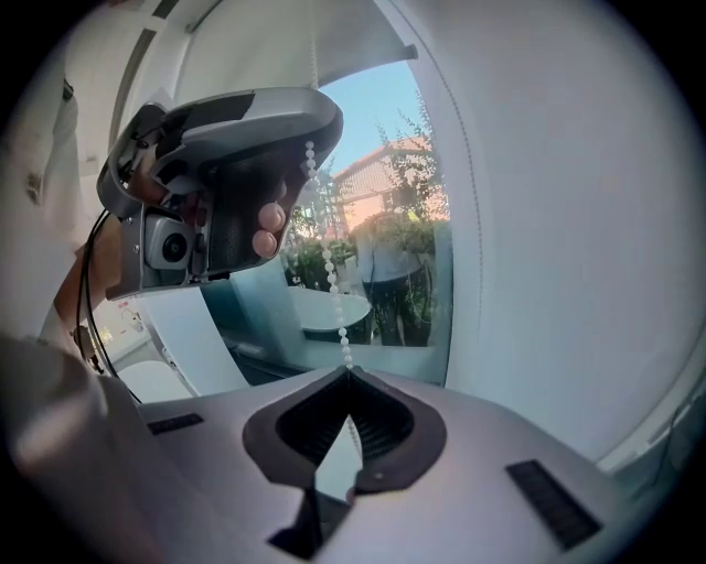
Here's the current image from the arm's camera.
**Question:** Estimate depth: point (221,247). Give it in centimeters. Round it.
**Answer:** About 9 centimeters from the camera.

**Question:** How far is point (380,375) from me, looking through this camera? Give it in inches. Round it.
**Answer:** The depth is 4 inches.

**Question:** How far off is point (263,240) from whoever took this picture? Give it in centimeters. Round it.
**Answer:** The camera is 9 centimeters from point (263,240).

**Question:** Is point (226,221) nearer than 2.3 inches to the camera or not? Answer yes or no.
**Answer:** No

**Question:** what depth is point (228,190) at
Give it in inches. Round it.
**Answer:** It's roughly 3 inches from the lens.

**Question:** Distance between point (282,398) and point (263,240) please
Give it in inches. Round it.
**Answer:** Around 3 inches, point to point.

